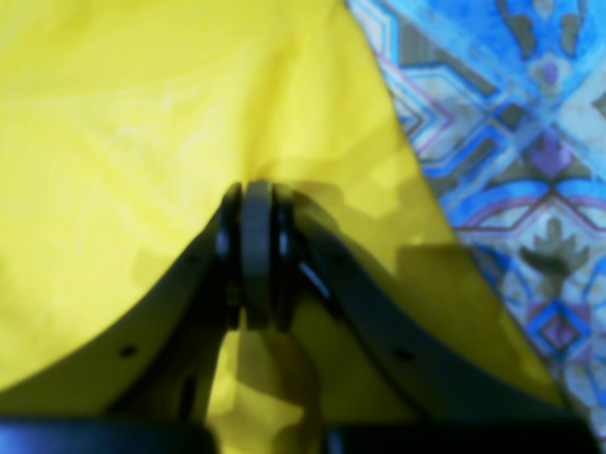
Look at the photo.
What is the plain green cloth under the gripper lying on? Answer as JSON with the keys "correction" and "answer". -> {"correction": "The cloth is yellow, not green.", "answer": "a surface with a blue ornate pattern"}
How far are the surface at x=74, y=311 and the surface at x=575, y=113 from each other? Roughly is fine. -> 18 centimetres
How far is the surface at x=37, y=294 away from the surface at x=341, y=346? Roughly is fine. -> 12 centimetres
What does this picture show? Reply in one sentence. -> It shows a yellow cloth lying on a blue patterned surface, with dark gripper fingers in front of it.
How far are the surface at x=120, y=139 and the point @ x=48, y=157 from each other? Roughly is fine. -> 3 centimetres
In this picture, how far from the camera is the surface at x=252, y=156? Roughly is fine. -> 12 centimetres
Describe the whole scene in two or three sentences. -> A wrinkled yellow fabric fills most of the view, with a dark gripper reaching over it from the bottom and casting shadows. At the right, a surface with an ornate blue, white and purple pattern is visible beyond the edge of the fabric.
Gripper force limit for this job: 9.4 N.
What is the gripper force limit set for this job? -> 9.4 N
